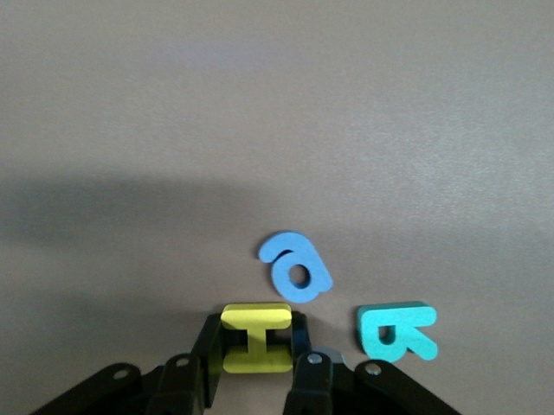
the blue letter at pixel column 287, row 250 tip-to-tip length: 35 millimeters
the blue letter at pixel column 287, row 250 width: 24 millimeters
